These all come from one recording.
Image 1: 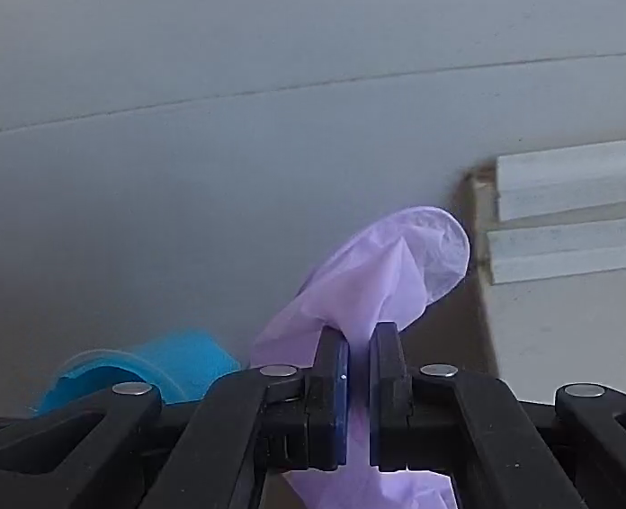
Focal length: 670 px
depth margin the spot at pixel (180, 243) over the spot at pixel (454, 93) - 62 millimeters
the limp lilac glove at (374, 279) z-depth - 135 millimeters
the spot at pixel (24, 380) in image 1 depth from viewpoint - 442 millimeters
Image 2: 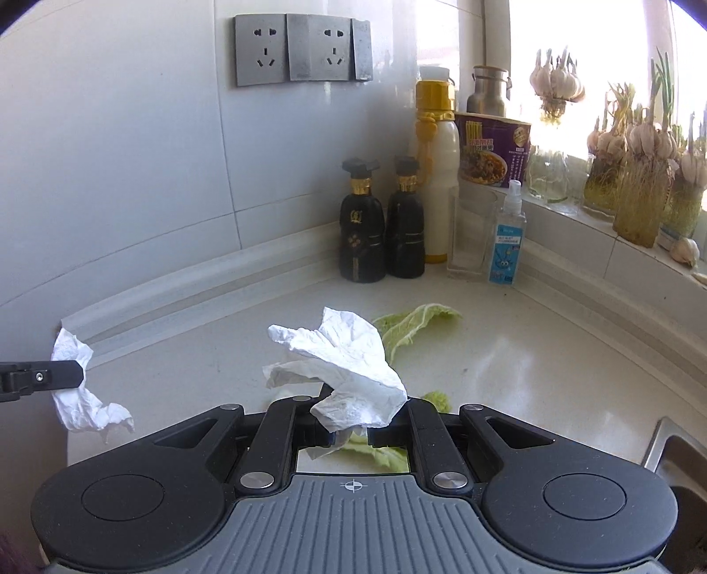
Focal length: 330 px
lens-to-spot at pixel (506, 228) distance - 355 millimeters
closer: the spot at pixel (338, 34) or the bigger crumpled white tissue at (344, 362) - the bigger crumpled white tissue at (344, 362)
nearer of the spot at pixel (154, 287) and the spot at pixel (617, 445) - the spot at pixel (617, 445)
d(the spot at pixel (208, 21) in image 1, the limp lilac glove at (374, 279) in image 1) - 183 millimeters
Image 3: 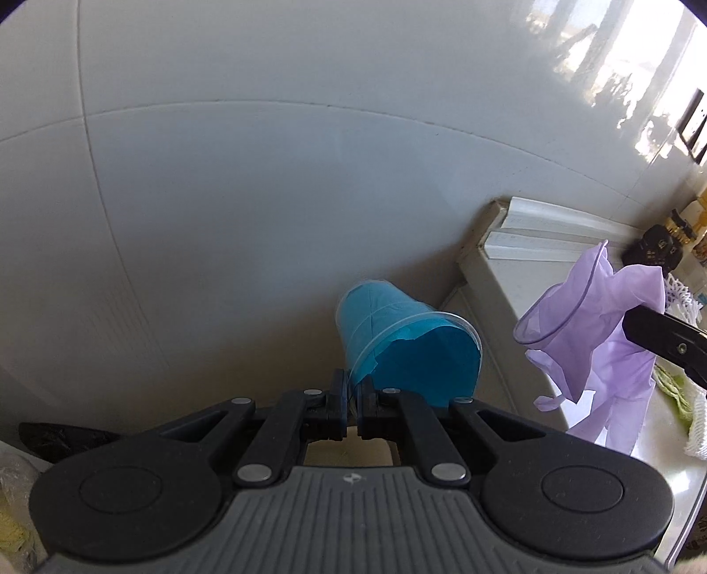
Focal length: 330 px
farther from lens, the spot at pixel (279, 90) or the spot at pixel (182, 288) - the spot at pixel (182, 288)
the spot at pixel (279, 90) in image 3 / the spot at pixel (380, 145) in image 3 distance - 74 millimeters
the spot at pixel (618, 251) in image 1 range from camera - 326 millimeters
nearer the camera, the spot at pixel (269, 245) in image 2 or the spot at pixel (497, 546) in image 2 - the spot at pixel (497, 546) in image 2
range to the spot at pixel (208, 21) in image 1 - 274 millimeters
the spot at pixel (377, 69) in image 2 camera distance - 345 millimeters
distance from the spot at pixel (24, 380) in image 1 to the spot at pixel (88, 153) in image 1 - 209 millimeters
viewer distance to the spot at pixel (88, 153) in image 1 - 319 millimeters
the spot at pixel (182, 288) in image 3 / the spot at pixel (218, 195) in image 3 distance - 98 millimeters
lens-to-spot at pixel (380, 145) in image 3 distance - 189 millimeters
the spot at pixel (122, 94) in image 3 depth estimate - 108 millimeters
